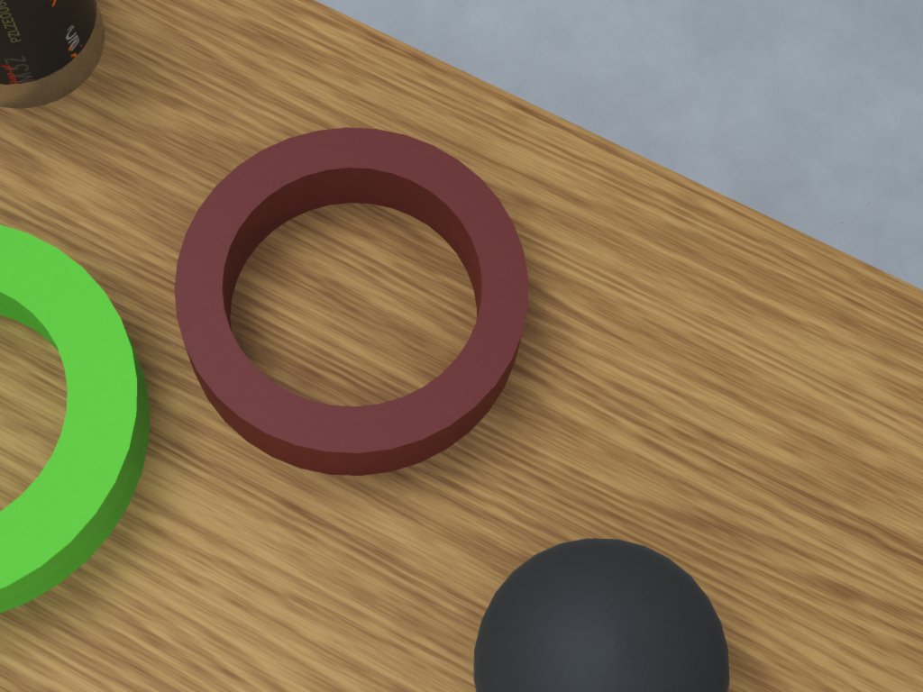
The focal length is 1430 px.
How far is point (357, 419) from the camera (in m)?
0.405
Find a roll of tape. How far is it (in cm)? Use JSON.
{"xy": [338, 180], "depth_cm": 44.0}
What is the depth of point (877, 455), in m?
0.435
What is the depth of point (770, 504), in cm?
42.8
